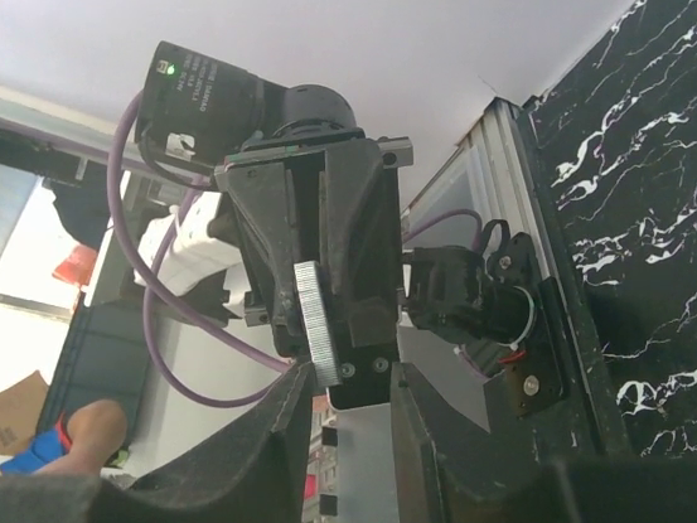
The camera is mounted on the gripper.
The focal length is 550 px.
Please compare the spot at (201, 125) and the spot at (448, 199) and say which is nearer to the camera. the spot at (201, 125)
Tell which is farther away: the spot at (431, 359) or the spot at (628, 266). the spot at (431, 359)
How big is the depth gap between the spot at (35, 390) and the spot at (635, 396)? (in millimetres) about 1874 mm
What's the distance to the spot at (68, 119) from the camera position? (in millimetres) about 755 mm
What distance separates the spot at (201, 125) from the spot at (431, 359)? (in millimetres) about 527 mm
